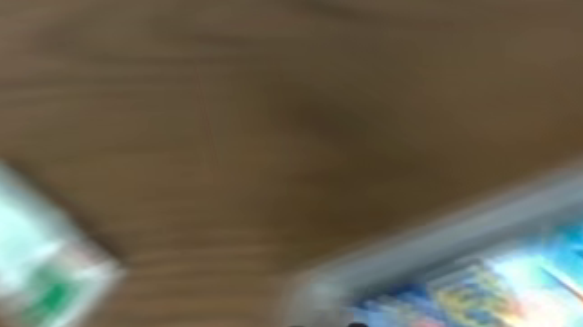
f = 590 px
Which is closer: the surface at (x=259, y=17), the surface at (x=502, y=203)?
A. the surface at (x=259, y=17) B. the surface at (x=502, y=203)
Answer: B
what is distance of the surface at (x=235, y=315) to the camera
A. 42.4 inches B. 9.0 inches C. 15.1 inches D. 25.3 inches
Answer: C
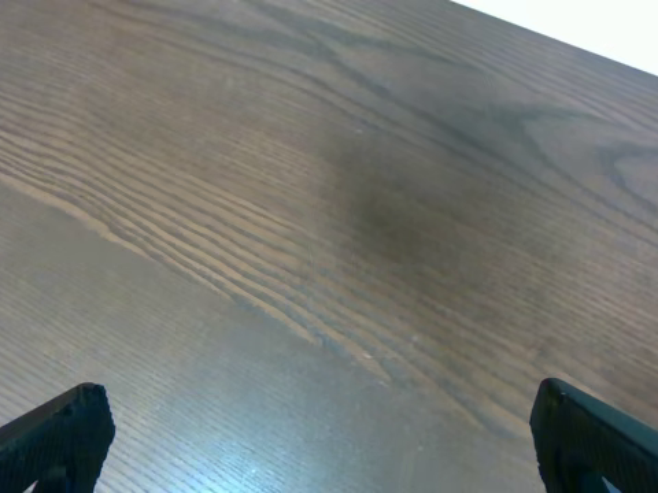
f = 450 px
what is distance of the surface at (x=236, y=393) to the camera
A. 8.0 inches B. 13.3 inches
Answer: B
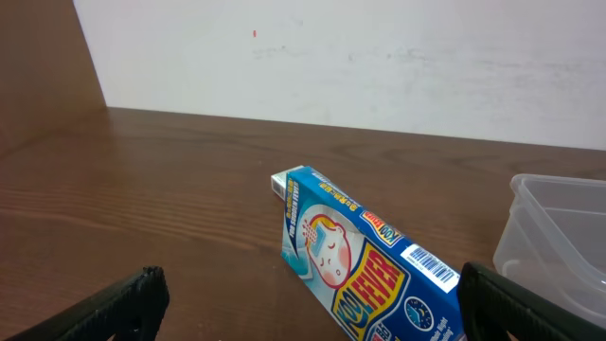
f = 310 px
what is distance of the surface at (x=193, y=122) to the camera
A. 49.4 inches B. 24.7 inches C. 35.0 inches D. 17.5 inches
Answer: B
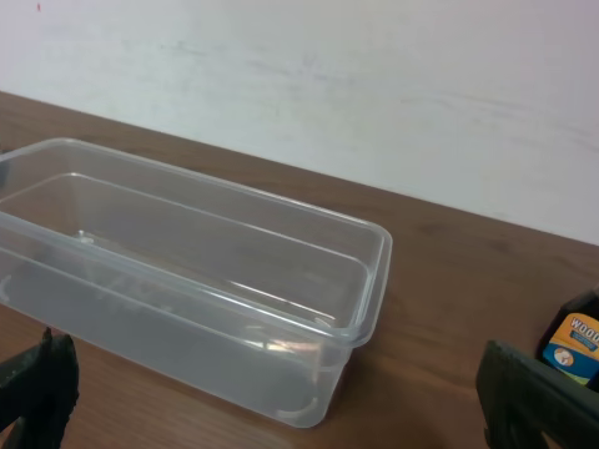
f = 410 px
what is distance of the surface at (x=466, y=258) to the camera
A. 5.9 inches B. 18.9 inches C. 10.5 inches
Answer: B
